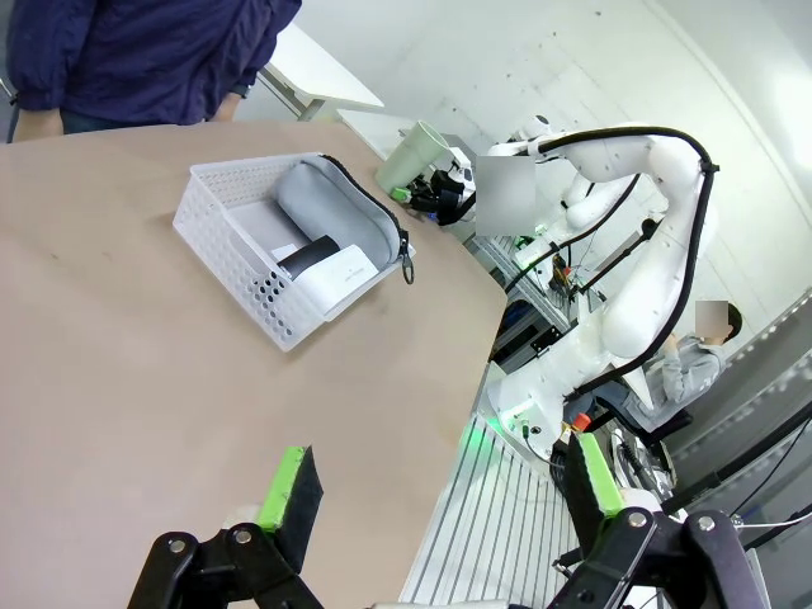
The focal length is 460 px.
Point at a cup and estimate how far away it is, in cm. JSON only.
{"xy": [424, 145], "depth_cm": 90.5}
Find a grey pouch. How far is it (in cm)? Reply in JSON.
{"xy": [317, 193], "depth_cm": 61.1}
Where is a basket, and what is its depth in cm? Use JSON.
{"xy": [230, 218], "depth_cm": 41.7}
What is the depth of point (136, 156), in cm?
47.7
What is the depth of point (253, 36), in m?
0.567
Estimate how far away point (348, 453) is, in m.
0.442
